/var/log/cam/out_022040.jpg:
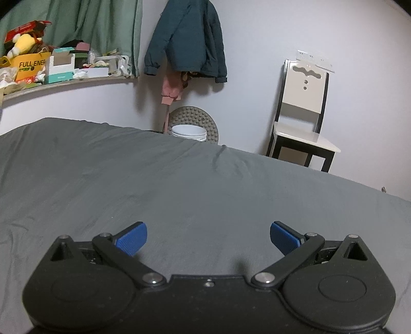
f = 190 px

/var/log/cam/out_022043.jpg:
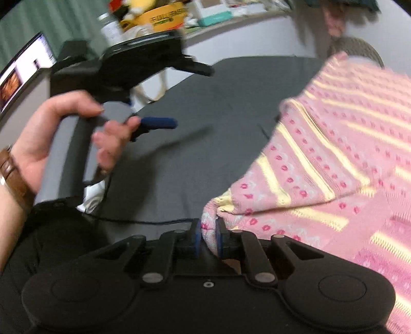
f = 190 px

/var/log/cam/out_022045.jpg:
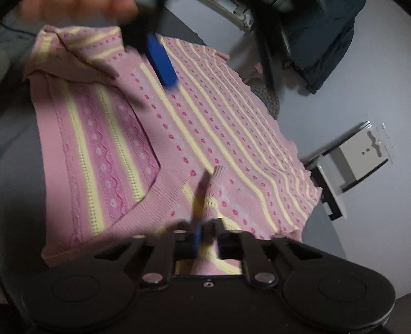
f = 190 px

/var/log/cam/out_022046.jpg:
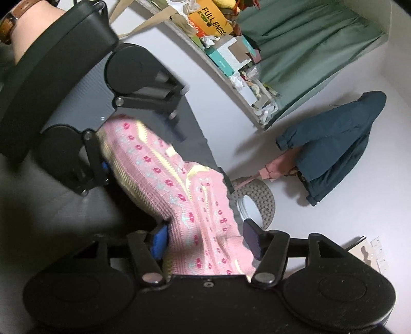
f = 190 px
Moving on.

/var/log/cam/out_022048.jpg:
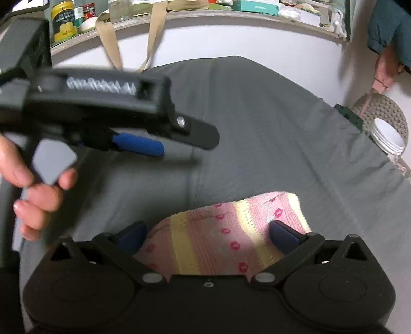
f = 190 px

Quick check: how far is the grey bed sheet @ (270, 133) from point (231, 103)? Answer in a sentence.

The actual distance between the grey bed sheet @ (270, 133) and point (231, 103) is close to 0.096m.

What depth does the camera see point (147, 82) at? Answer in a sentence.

From where the picture was taken, point (147, 82) is about 0.080m away.

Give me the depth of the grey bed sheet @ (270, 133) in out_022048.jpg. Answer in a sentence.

The estimated depth of the grey bed sheet @ (270, 133) in out_022048.jpg from the camera is 0.267m.

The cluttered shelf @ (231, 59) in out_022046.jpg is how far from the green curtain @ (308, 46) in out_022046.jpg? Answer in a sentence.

The direct distance between the green curtain @ (308, 46) in out_022046.jpg and the cluttered shelf @ (231, 59) in out_022046.jpg works out to 0.731m.

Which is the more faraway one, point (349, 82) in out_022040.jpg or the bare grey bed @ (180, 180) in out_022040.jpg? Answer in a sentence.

Of point (349, 82) in out_022040.jpg and the bare grey bed @ (180, 180) in out_022040.jpg, the one sitting further away is point (349, 82) in out_022040.jpg.

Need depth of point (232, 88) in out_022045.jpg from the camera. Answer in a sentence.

Along the camera's viewing axis, point (232, 88) in out_022045.jpg is 0.405m out.

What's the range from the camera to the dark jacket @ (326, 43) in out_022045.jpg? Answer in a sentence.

The z-distance from the camera to the dark jacket @ (326, 43) in out_022045.jpg is 0.842m.

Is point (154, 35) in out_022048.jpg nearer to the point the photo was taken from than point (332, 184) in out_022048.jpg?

no

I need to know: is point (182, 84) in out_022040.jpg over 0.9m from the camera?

yes

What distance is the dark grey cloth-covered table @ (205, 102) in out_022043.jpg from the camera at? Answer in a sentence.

The dark grey cloth-covered table @ (205, 102) in out_022043.jpg appears at a camera distance of 0.407m.

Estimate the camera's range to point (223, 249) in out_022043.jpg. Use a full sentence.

The distance from the camera to point (223, 249) in out_022043.jpg comes out to 0.094m.

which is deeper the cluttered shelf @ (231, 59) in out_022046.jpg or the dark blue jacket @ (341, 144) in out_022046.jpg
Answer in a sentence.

In terms of distance to the camera, between the cluttered shelf @ (231, 59) in out_022046.jpg and the dark blue jacket @ (341, 144) in out_022046.jpg the larger belongs to the dark blue jacket.

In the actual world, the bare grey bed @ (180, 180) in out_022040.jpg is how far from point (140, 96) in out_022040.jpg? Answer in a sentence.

Going straight from the bare grey bed @ (180, 180) in out_022040.jpg to point (140, 96) in out_022040.jpg covers 1.344m.

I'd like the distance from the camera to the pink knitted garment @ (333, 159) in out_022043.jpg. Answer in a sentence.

Seen from the camera, the pink knitted garment @ (333, 159) in out_022043.jpg lies at a depth of 0.183m.

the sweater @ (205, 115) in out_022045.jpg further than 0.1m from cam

yes

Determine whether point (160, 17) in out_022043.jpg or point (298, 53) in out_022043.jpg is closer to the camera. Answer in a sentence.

The nearer to the camera, of point (160, 17) in out_022043.jpg and point (298, 53) in out_022043.jpg, is point (160, 17) in out_022043.jpg.

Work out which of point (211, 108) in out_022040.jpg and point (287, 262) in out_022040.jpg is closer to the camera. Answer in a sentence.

Of point (211, 108) in out_022040.jpg and point (287, 262) in out_022040.jpg, the camera is closer to point (287, 262) in out_022040.jpg.

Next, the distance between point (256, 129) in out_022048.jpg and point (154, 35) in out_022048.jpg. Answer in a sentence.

A straight line from point (256, 129) in out_022048.jpg to point (154, 35) in out_022048.jpg would be 0.366m long.

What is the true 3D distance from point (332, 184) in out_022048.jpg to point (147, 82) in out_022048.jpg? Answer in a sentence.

Between point (332, 184) in out_022048.jpg and point (147, 82) in out_022048.jpg, the distance is 0.229m.

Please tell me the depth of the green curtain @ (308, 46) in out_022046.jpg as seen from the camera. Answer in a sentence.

The distance between the lens and the green curtain @ (308, 46) in out_022046.jpg is 0.967m.

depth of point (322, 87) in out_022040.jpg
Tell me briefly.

The camera depth at point (322, 87) in out_022040.jpg is 1.208m.

